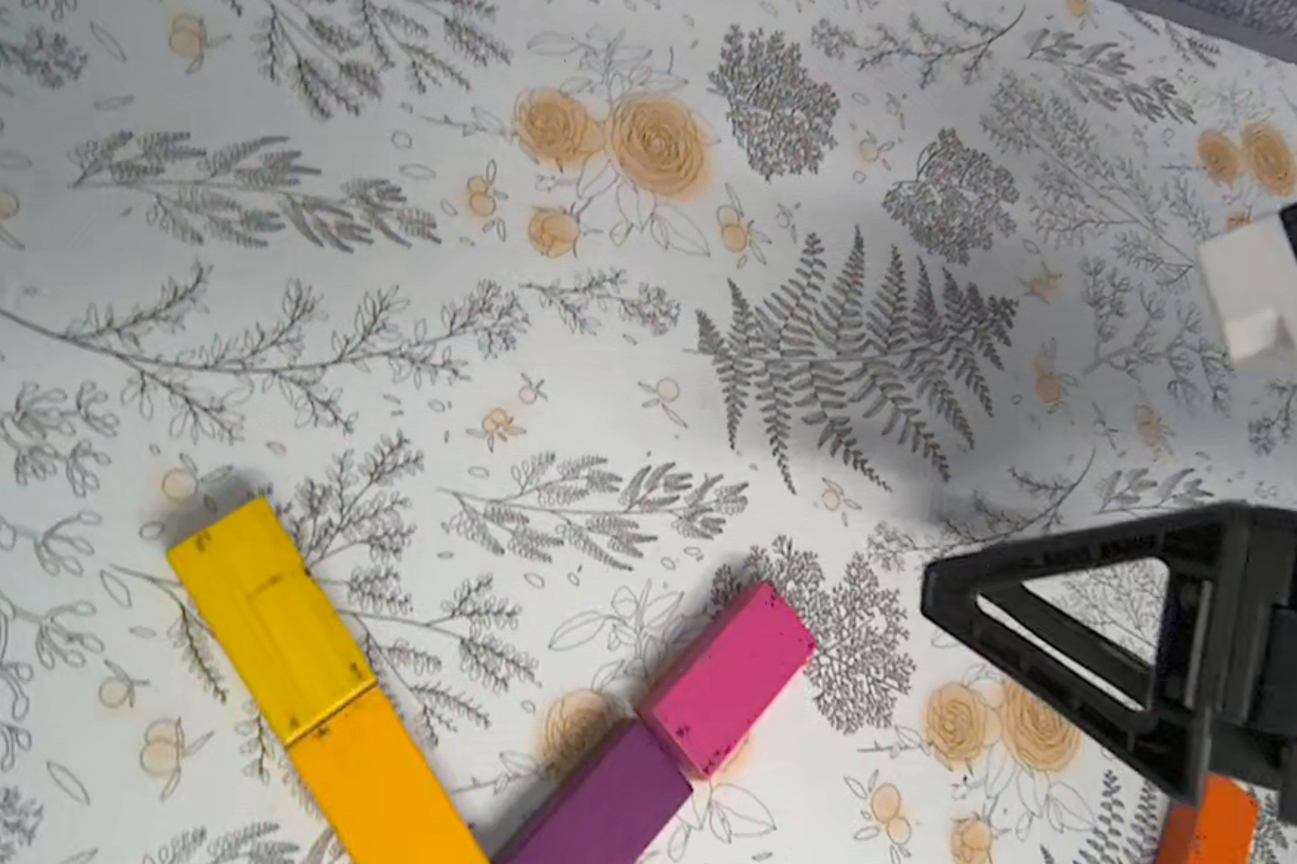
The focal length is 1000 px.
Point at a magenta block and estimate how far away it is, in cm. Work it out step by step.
Pixel: (757, 643)
Edges: (672, 746), (786, 605)
Size in the image = sqrt((786 - 672)^2 + (746 - 605)^2) = 181 px
Real size: about 5.9 cm
Depth = focal length * real size / size in the image = 1000 * 5.9 / 181 = 32.6 cm
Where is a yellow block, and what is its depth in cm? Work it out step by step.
Pixel: (245, 575)
Edges: (213, 523), (330, 714)
Size in the image = sqrt((330 - 213)^2 + (714 - 523)^2) = 224 px
Real size: about 5.8 cm
Depth = focal length * real size / size in the image = 1000 * 5.8 / 224 = 25.9 cm
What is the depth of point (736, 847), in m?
0.326
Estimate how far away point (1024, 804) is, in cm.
37.3
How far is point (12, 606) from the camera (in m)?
0.261
